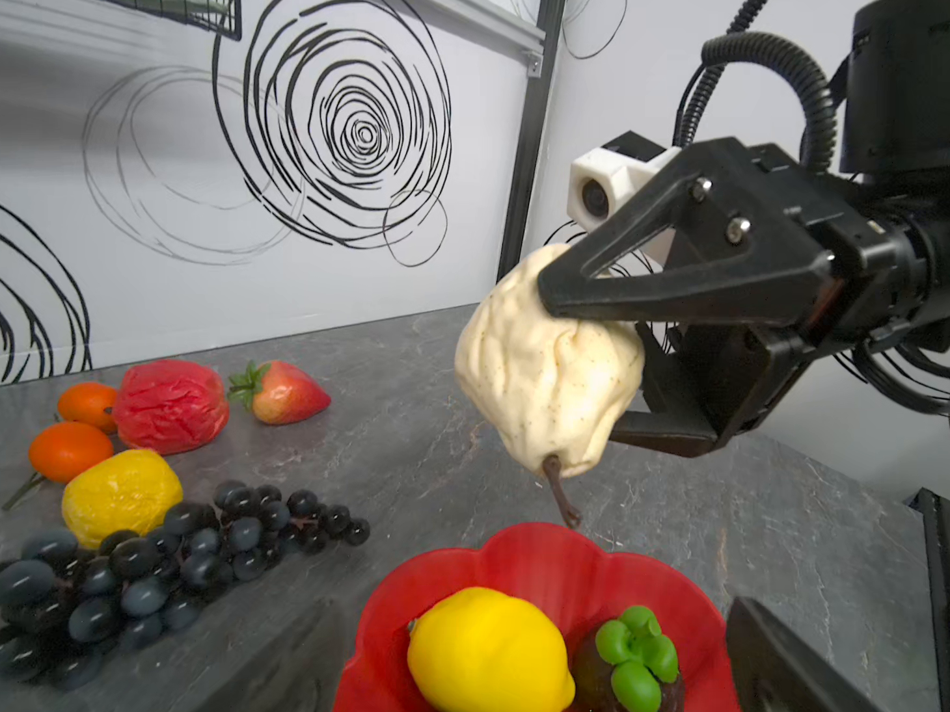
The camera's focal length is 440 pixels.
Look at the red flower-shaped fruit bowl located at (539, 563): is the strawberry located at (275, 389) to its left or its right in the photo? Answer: left
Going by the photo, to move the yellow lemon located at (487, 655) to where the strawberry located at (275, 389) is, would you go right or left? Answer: left
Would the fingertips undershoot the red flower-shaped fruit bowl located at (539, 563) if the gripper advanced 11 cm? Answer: yes
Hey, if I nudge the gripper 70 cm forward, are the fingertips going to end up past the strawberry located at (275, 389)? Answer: yes
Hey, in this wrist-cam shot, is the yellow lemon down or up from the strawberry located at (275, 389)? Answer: down
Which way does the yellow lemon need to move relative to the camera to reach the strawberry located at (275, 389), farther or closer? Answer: farther
